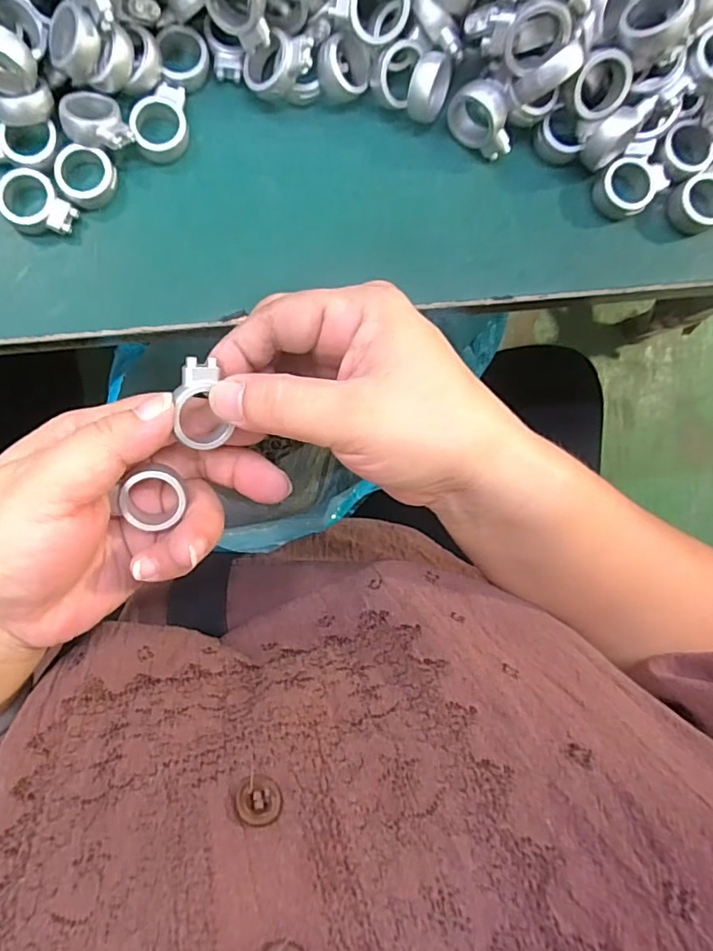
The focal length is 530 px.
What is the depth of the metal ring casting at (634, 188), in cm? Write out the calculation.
Opposite edges: (656, 164), (606, 217)
True size ~ 3.5 cm
Size in the image = sqrt((656 - 606)**2 + (217 - 164)**2) = 73 px
Depth = focal length * true size / size in the image = 530 * 3.5 / 73 = 25.4 cm
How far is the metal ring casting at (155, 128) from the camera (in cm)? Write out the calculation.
Opposite edges: (163, 82), (163, 164)
True size ~ 3.7 cm
Size in the image = 164 - 82 = 82 px
Depth = focal length * true size / size in the image = 530 * 3.7 / 82 = 23.9 cm
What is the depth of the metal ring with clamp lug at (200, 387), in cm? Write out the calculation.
Opposite edges: (209, 356), (209, 451)
True size ~ 3.5 cm
Size in the image = 451 - 356 = 95 px
Depth = focal length * true size / size in the image = 530 * 3.5 / 95 = 19.5 cm
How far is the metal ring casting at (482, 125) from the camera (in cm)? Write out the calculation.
Opposite edges: (488, 78), (488, 160)
True size ~ 3.8 cm
Size in the image = 160 - 78 = 82 px
Depth = focal length * true size / size in the image = 530 * 3.8 / 82 = 24.6 cm
